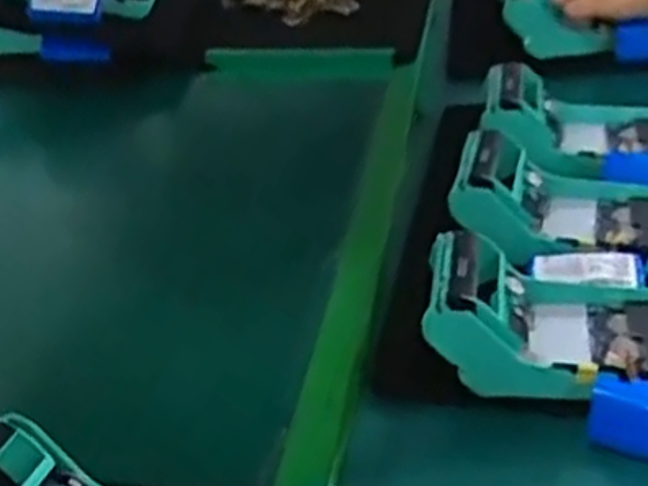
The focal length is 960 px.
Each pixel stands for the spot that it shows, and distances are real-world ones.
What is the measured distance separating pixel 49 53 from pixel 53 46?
0.011m

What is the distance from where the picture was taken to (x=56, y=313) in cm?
93.8

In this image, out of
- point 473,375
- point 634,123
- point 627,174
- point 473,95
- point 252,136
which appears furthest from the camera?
point 252,136

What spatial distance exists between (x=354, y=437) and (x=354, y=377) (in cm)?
5.0

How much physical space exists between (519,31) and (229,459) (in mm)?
495

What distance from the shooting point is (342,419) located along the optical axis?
53.2 cm

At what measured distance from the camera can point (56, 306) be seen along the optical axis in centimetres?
94.0

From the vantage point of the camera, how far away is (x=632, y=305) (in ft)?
1.850

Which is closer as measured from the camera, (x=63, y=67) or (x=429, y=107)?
(x=429, y=107)

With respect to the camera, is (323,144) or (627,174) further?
(323,144)

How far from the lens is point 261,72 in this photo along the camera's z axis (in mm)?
896

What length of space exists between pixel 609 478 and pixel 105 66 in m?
0.623

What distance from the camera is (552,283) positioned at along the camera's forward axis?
1.878 ft

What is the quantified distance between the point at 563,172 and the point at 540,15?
0.796 feet

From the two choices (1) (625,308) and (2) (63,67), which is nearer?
(1) (625,308)

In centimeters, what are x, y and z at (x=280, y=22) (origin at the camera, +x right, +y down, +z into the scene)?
(-4.4, -22.3, 96.8)

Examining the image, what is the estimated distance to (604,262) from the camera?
1.931 ft

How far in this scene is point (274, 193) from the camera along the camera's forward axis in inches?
36.90

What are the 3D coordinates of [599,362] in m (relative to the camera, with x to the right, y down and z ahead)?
(0.150, 0.065, 0.535)

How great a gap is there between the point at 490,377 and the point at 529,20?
1.428ft

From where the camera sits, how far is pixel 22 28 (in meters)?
0.916

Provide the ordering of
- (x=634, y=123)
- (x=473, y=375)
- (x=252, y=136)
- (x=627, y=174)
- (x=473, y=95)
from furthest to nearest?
(x=252, y=136) → (x=473, y=95) → (x=634, y=123) → (x=627, y=174) → (x=473, y=375)

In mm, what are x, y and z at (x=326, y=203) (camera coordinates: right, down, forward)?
(2, -37, 910)
